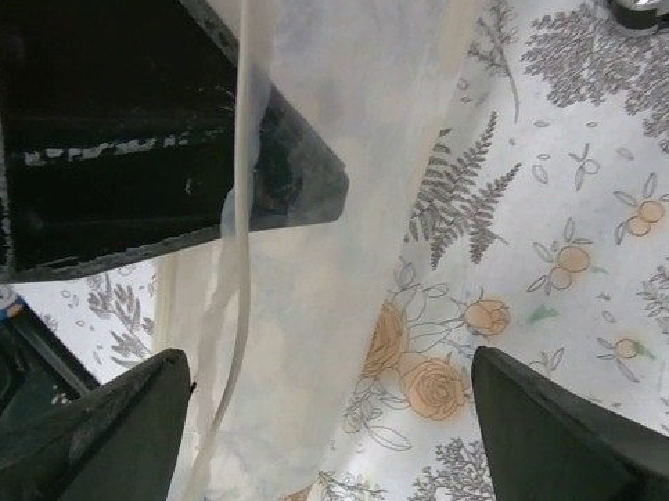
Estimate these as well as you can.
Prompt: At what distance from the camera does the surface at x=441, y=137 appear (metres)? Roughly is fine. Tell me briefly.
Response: The estimated depth of the surface at x=441, y=137 from the camera is 0.29 m.

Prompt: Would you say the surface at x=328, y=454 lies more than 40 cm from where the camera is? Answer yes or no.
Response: No.

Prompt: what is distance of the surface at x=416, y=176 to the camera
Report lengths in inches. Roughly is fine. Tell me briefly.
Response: Measured from the camera, the surface at x=416, y=176 is 11 in away.

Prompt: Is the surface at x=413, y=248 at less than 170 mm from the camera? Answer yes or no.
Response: No.

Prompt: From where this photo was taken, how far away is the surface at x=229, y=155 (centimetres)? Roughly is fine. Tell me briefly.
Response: In camera coordinates, the surface at x=229, y=155 has a depth of 13 cm.

